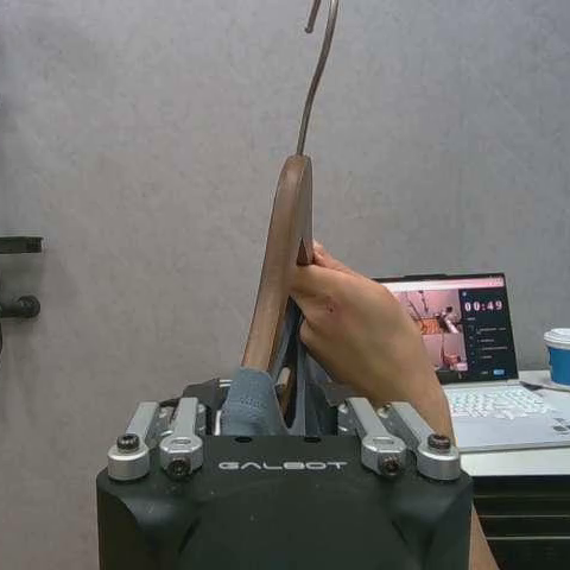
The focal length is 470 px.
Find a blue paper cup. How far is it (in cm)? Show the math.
Position in the image: (567, 355)
Edge pixels: (569, 328), (569, 386)
Span in pixels = 386 - 328 = 58 px
True span ≈ 12.4 cm
Depth = focal length * true span / span in pixels = 470 * 12.4 / 58 = 100.5 cm
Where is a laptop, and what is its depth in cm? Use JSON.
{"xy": [455, 327], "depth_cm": 98.2}
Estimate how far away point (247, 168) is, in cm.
116.6
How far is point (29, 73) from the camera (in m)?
1.178
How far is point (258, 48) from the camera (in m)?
1.132
